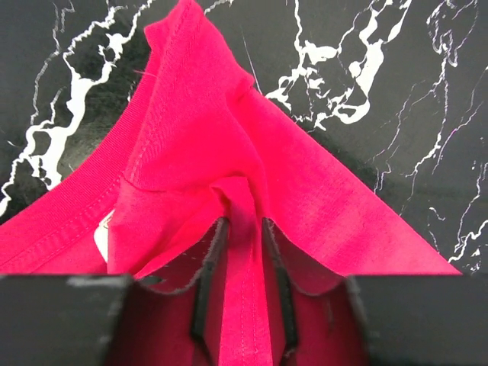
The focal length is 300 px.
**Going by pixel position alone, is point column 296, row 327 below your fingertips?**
Yes

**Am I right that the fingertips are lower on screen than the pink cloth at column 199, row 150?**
Yes

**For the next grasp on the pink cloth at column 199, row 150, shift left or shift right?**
Left

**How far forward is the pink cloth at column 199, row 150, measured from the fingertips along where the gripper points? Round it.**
0.02 m

